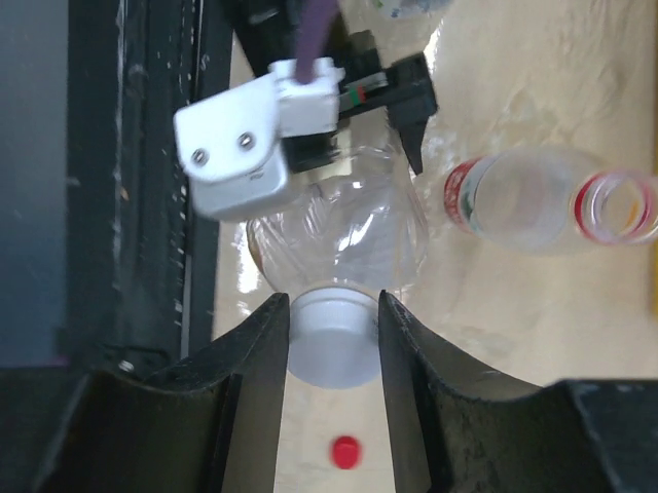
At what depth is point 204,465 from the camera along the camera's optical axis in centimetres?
6.1

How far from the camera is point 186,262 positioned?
39.1cm

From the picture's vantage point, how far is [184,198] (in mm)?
381

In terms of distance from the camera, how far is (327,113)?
124 millimetres

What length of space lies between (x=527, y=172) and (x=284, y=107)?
0.14 meters

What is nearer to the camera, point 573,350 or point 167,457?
point 167,457

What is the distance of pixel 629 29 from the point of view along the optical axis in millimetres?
350

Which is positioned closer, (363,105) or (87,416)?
(87,416)

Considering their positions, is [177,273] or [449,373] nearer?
[449,373]

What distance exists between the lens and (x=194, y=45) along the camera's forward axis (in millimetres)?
361

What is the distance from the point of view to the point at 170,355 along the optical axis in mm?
403

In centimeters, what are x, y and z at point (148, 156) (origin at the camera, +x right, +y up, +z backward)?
(-17.4, 8.9, -37.2)

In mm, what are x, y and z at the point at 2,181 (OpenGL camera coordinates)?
(-314, 67, -375)

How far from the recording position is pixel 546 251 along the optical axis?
20.5 cm

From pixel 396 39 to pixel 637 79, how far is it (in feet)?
0.72

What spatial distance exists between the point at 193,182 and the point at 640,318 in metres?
0.43

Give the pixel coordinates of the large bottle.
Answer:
(339,241)

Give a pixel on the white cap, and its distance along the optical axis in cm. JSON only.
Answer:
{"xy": [331, 351], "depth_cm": 15.9}

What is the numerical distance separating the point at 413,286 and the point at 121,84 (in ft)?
1.07
